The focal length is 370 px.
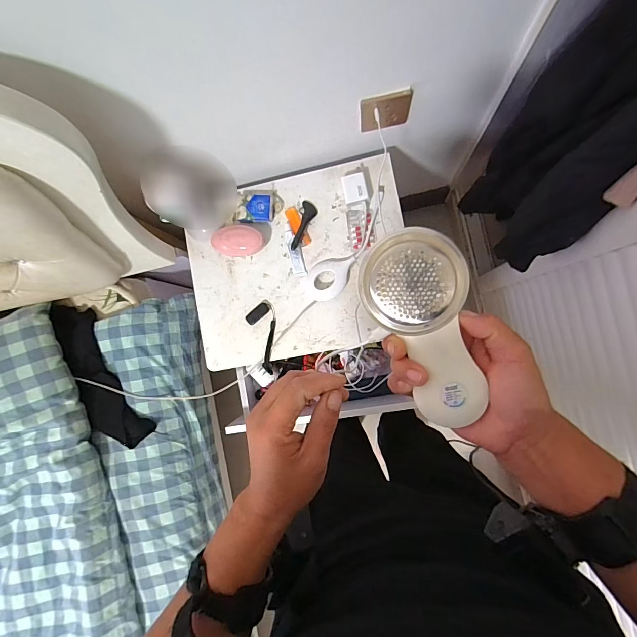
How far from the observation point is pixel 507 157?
2.035 ft

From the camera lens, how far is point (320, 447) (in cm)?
26.9

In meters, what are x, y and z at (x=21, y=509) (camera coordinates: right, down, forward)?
(-0.638, 0.409, 0.789)

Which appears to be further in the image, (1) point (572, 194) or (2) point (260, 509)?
(1) point (572, 194)

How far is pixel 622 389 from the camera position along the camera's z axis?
21.22 inches

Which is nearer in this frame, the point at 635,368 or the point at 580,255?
the point at 635,368

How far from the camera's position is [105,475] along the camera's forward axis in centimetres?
80.1

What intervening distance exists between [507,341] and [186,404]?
2.489ft

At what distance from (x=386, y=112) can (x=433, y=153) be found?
259 millimetres

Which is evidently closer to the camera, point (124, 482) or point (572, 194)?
point (572, 194)

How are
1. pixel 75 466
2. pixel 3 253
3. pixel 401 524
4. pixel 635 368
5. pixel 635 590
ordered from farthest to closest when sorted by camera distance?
pixel 75 466, pixel 3 253, pixel 635 368, pixel 401 524, pixel 635 590

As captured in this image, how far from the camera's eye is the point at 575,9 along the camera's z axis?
50.8 cm

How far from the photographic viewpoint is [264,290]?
2.599 ft

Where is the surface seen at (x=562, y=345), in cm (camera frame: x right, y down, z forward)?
(45.3, 5.0, 68.3)

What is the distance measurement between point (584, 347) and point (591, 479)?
1.504 feet

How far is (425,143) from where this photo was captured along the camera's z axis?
2.679ft

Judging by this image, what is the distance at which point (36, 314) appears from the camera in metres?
0.787

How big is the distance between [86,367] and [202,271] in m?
0.337

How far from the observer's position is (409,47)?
2.310 ft

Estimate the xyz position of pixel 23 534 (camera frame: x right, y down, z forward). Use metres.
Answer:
(-0.628, 0.459, 0.782)

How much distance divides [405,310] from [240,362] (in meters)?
0.612

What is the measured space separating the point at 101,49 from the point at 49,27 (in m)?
0.181

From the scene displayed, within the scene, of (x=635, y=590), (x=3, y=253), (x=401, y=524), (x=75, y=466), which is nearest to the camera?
(x=635, y=590)
